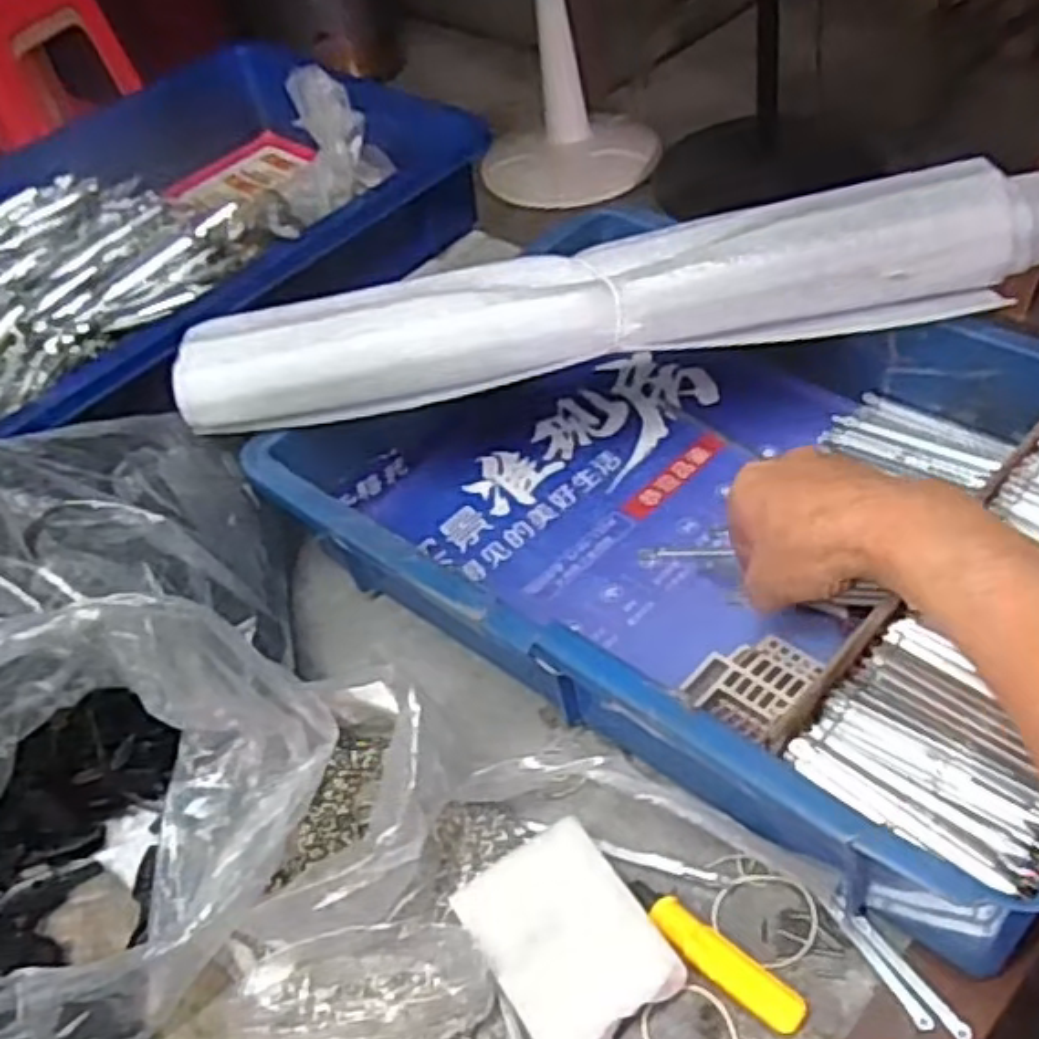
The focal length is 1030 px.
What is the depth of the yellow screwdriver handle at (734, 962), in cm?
39.9
